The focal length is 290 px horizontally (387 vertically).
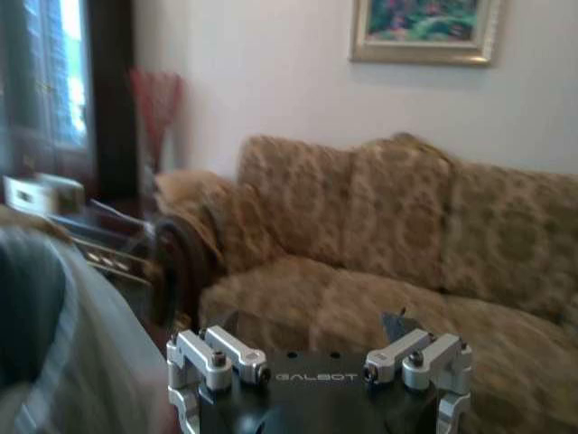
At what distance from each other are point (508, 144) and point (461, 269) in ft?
2.191

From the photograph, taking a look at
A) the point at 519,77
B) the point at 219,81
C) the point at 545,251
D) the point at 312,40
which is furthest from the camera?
the point at 219,81

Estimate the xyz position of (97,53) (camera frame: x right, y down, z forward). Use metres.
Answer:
(-1.447, -0.942, 2.185)

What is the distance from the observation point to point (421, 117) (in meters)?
1.835

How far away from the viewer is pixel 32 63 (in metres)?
2.395

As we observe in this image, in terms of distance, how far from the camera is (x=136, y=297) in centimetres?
209.1

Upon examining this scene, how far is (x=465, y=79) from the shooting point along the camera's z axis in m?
1.730

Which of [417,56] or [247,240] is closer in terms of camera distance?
[247,240]

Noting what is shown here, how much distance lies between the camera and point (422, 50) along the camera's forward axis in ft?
5.850

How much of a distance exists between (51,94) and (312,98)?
2.085m

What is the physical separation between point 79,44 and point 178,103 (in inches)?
28.46

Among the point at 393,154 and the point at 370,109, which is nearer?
the point at 393,154

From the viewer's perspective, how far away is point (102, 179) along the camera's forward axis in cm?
232.8

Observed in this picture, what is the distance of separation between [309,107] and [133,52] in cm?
159.0

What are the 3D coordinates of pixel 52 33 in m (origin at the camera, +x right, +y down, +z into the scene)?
(-1.838, -1.090, 2.254)

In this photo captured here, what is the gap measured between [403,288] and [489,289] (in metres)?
0.422

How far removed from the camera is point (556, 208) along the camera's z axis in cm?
138.9

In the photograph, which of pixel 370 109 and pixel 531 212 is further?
pixel 370 109

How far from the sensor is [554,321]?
1381mm

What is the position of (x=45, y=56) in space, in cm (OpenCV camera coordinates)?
(-191.6, -96.5, 227.9)

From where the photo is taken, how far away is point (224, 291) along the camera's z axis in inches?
53.94

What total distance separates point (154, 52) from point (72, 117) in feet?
2.461

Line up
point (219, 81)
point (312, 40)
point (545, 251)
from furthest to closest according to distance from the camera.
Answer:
point (219, 81)
point (312, 40)
point (545, 251)
